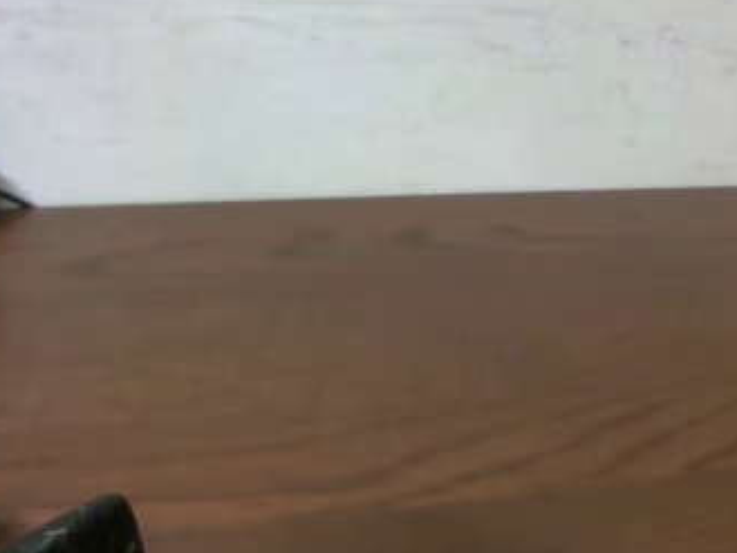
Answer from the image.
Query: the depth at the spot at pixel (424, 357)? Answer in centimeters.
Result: 42.2 centimeters
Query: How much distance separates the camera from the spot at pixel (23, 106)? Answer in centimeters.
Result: 58.0 centimeters
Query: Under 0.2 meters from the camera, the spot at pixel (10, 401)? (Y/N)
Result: N
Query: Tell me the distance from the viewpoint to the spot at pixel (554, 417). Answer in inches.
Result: 14.5 inches
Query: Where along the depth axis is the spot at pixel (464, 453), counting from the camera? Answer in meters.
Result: 0.349 meters
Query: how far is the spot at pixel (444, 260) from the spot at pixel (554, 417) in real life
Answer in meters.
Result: 0.183 meters
